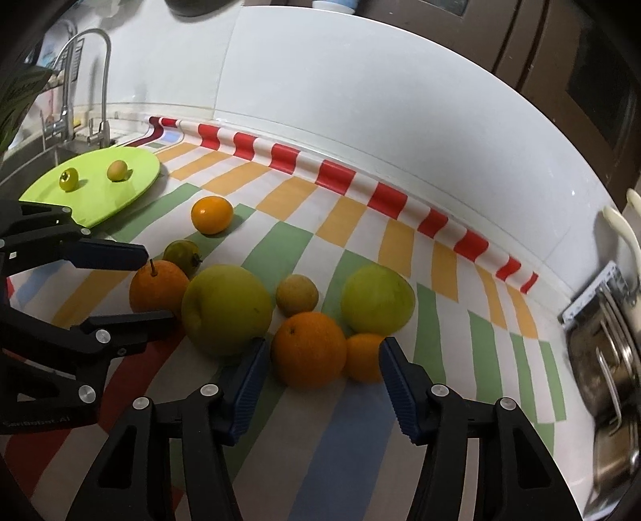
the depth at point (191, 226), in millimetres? around 196 millimetres
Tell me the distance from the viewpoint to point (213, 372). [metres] around 0.122 metres
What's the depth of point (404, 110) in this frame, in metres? around 0.243 metres
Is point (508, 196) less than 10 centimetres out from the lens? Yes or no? no
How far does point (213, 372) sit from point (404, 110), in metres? around 0.327 metres
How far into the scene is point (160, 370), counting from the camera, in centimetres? around 11.0 centimetres
